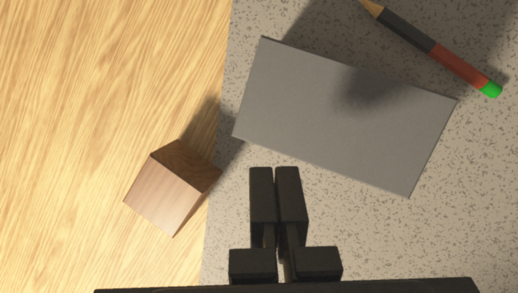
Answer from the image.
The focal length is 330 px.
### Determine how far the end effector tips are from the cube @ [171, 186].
119 mm

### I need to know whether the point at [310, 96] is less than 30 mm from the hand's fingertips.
Nope

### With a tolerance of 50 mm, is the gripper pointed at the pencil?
Nope

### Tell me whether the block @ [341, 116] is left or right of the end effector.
Right

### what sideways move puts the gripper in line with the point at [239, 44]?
16 mm to the left

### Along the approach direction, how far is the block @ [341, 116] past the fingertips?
46 mm

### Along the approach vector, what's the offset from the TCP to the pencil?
106 mm

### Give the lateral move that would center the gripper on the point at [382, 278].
99 mm to the right

